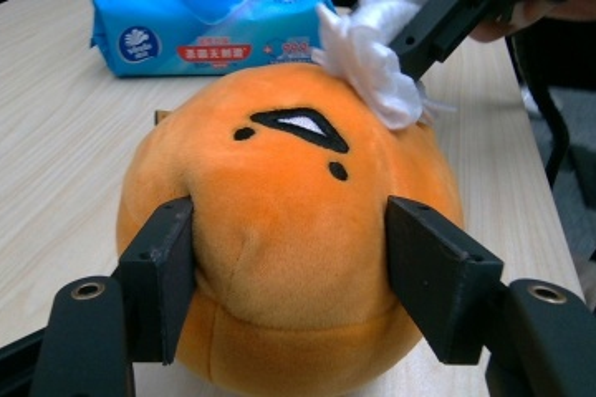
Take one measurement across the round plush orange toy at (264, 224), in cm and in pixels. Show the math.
Real span ≈ 7.6 cm
Edge pixels: (126, 174), (386, 268)
Span in pixels = √((386 − 126)² + (268 − 174)²) = 276 px
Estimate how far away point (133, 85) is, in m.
0.31
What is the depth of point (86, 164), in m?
0.24
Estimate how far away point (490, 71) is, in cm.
31.9
